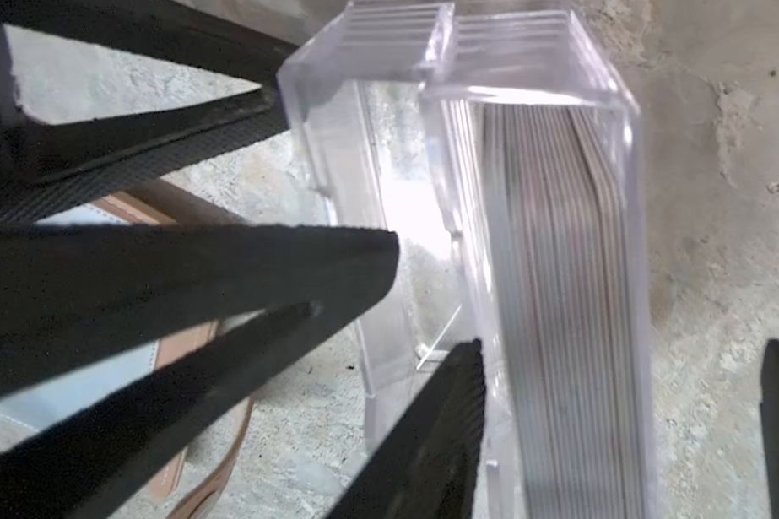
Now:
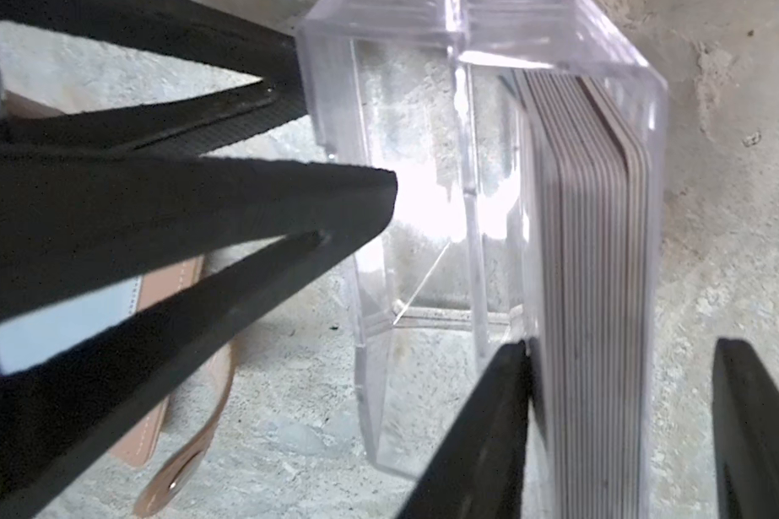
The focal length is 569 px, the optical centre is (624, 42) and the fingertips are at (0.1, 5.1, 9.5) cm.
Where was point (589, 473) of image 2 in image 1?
out of view
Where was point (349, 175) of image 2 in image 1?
[343, 236]
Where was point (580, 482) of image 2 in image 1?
out of view
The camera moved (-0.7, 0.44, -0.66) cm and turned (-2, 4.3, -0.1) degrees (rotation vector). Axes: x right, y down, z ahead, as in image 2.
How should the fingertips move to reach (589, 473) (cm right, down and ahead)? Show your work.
Match in image 1: out of view, so can't triangulate
Estimated depth ~ 8.9 cm
Right of the camera ~ -0.5 cm
Down from the camera ~ 6.3 cm
From the fingertips = (right, down, depth) - fingertips = (-0.5, 6.3, 8.9) - (0.1, 5.1, 9.5) = (-0.6, 1.2, -0.6) cm
Would the fingertips close on that exact spot? yes
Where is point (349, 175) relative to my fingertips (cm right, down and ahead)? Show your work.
Match in image 1: (343, 236)
Lens distortion: small
Corrected for the turn = (343, 236) rotated by (2, -4.3, 0.1) degrees = (291, 221)
Parallax in x = 291 - 349 = -58 px
Pixels from centre = 291 - 624 = -333 px
Depth = (focal length * move right - pixels from centre * move ahead) / parallax = (569 * (-0.7) - (-333) * (-0.66)) / (-58) = (-398.3 - 219.78) / (-58) = -618.08 / (-58) = 10.7 cm
Right of the camera ~ -5.2 cm
Down from the camera ~ 2.3 cm
From the fingertips = (right, down, depth) - fingertips = (-5.2, 2.3, 10.7) - (0.1, 5.1, 9.5) = (-5.3, -2.8, 1.2) cm
Would the fingertips close on that exact spot? no
